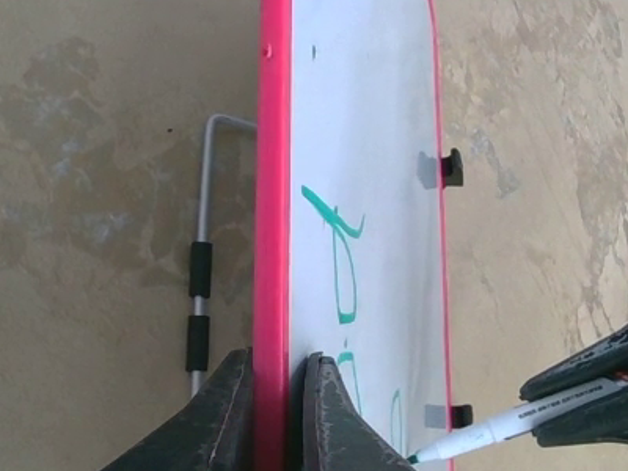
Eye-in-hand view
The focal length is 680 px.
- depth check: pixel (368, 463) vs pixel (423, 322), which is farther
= pixel (423, 322)
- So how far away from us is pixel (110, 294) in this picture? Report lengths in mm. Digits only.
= 299
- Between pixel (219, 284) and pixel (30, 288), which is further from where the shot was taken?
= pixel (219, 284)
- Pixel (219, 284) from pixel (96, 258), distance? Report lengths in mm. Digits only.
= 62
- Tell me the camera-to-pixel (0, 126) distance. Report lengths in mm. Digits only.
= 287
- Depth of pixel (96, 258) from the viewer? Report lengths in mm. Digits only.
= 299
